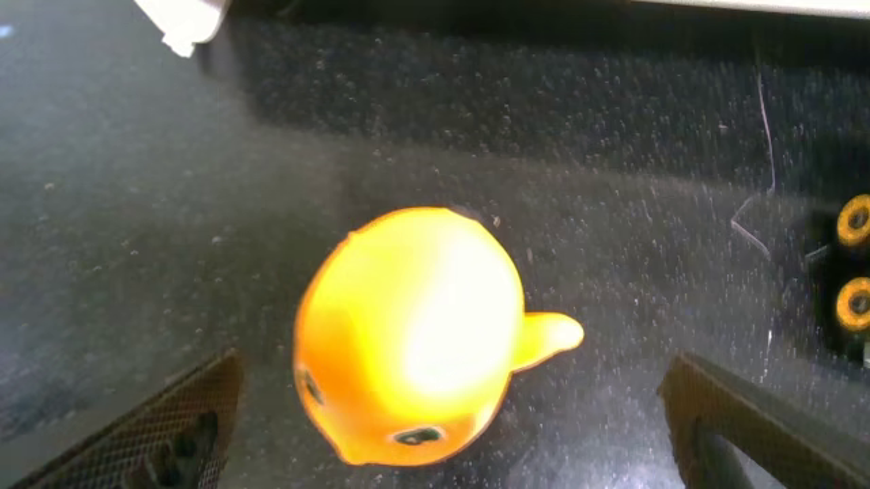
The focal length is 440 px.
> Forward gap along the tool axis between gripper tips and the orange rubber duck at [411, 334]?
0.9cm
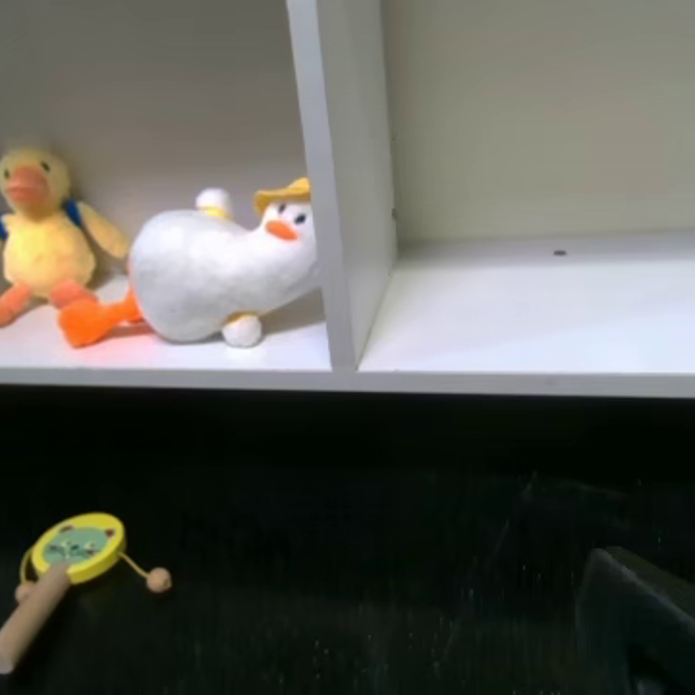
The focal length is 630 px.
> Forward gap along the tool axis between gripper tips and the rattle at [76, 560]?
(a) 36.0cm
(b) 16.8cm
(b)
